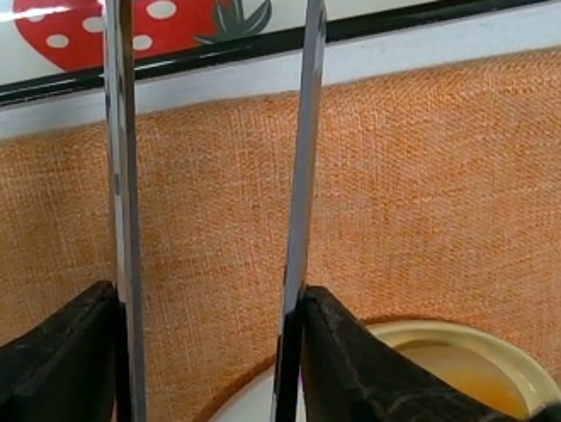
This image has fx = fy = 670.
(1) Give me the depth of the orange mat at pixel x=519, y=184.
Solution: 271 mm
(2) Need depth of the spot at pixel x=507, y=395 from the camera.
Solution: 250 mm
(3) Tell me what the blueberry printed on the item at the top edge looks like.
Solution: The printed fruit is not a blueberry but a red strawberry with white spots.
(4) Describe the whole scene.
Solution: Two thin metallic gripper fingers with dark bases reach across a woven orange fabric surface. A white item with a dark rim and a strawberry print lies along the top, and a round, pale yellow dish with something orange-yellow in it is partly visible at the lower right. The edge of a whitish round object shows at the bottom, between the dark parts of the gripper.
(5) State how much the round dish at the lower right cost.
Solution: I can't tell the dish's price from the photo.
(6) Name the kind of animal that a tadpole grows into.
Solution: A tadpole grows into a frog or a toad.
